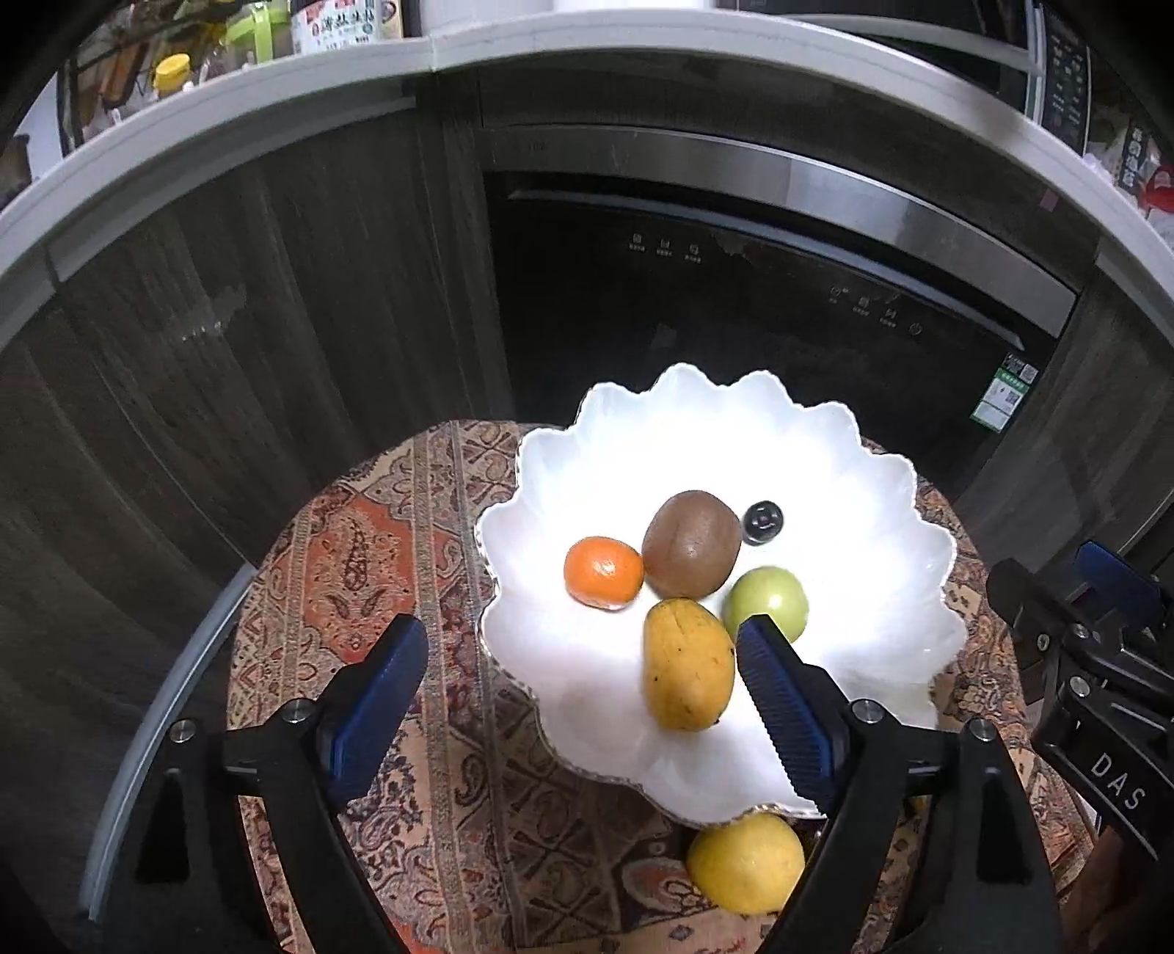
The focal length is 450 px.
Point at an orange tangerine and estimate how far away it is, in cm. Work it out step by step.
Pixel: (604, 573)
Edge pixels: (564, 563), (642, 583)
Apparent size = √((642 − 564)² + (583 − 563)²) = 81 px
Actual size ≈ 4.4 cm
Depth = focal length × actual size / apparent size = 450 × 4.4 / 81 = 24.4 cm
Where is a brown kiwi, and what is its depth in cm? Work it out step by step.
Pixel: (692, 544)
Edge pixels: (665, 598), (716, 497)
Apparent size = √((716 − 665)² + (598 − 497)²) = 113 px
Actual size ≈ 6.5 cm
Depth = focal length × actual size / apparent size = 450 × 6.5 / 113 = 25.9 cm
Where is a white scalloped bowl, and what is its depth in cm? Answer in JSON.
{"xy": [866, 588], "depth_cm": 25.5}
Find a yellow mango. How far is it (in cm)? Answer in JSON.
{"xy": [688, 665], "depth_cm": 21.2}
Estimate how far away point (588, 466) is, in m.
0.292
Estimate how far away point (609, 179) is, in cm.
34.2
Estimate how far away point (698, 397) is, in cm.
30.9
